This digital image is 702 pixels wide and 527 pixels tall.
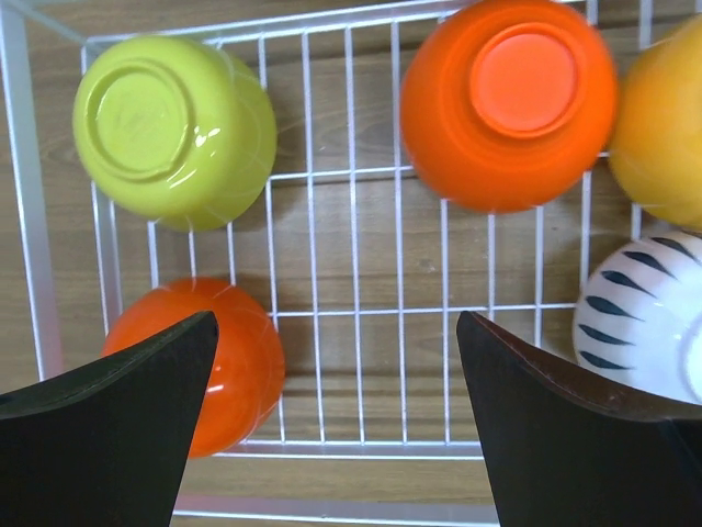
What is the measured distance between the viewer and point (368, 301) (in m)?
0.306

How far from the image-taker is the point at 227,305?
0.249m

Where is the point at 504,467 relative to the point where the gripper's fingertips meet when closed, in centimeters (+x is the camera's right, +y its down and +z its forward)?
(4.4, 3.1, -4.3)

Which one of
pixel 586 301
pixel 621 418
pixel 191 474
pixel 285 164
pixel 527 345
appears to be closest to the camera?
pixel 621 418

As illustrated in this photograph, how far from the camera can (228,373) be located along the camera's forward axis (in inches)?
8.98

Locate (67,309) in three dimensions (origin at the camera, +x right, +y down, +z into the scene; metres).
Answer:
(-0.227, 0.032, 0.338)

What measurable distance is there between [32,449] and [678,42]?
0.887 ft

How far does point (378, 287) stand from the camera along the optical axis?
0.998 feet

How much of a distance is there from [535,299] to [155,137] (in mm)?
242

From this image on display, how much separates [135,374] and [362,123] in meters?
0.238

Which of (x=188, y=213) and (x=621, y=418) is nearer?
(x=621, y=418)

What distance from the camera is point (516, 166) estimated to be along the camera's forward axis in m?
0.200

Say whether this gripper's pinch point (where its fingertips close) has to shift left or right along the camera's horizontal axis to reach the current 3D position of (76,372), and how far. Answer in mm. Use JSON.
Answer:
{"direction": "left", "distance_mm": 54}

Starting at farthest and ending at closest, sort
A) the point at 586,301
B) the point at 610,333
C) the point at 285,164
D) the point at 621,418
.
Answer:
the point at 285,164
the point at 586,301
the point at 610,333
the point at 621,418

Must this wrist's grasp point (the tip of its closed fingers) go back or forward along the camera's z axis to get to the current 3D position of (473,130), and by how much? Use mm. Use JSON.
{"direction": "forward", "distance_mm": 46}

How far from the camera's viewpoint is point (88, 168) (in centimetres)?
22.7

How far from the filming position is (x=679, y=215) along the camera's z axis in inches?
8.46

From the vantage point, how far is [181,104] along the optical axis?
20.7cm

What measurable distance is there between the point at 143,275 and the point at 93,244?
0.046 metres

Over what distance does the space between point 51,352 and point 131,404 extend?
6.76 inches

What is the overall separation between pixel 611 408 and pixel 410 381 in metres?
0.248

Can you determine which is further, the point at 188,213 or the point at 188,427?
the point at 188,213

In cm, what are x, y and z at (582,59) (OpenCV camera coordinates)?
(9.7, -8.9, 18.0)

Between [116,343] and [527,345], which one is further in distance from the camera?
[116,343]

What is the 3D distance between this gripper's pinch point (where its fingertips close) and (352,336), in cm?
16.4

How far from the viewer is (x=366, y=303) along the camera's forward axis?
1.006 ft

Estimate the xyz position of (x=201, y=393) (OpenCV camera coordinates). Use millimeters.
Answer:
(-49, 40, 136)
